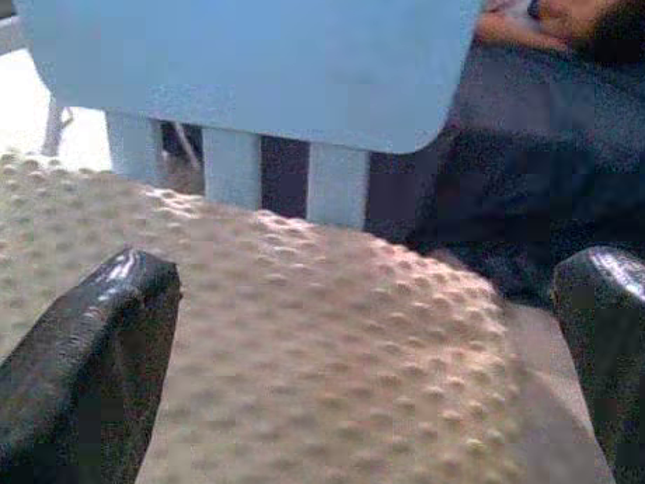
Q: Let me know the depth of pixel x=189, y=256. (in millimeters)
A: 375 millimeters
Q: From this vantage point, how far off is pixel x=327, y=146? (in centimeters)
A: 41.6 centimeters
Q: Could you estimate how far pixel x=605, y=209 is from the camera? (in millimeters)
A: 835 millimeters
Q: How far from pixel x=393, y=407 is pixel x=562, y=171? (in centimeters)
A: 62.8 centimeters
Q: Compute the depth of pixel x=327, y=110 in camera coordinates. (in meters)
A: 0.398 meters
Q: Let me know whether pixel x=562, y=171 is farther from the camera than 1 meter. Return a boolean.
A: false
